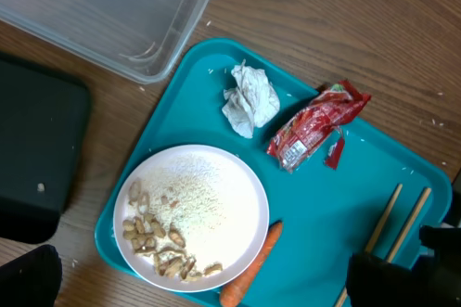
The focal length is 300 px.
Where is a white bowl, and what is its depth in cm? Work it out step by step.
Position in the image: (242, 178)
Edge pixels: (114, 218), (268, 218)
Size in the image = 268 − 114 = 154 px
Real size ≈ 18.5 cm
Distance from the camera = focal length × real size / size in the image = 300 × 18.5 / 154 = 36.0 cm
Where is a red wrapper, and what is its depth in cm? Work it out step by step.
Position in the image: (335, 108)
Edge pixels: (293, 170), (348, 83)
Size in the image = √((348 − 293)² + (170 − 83)²) = 103 px
Real size ≈ 11.9 cm
Distance from the camera = focal length × real size / size in the image = 300 × 11.9 / 103 = 34.7 cm
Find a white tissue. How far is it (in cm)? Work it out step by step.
Position in the image: (252, 107)
Edge pixels: (226, 117), (267, 79)
Size in the image = √((267 − 226)² + (117 − 79)²) = 56 px
Real size ≈ 6.1 cm
Distance from the camera = focal length × real size / size in the image = 300 × 6.1 / 56 = 32.7 cm
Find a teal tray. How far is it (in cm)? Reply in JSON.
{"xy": [328, 202], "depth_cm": 39.9}
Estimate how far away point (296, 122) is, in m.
0.348
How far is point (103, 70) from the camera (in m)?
0.337
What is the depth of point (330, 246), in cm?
41.1
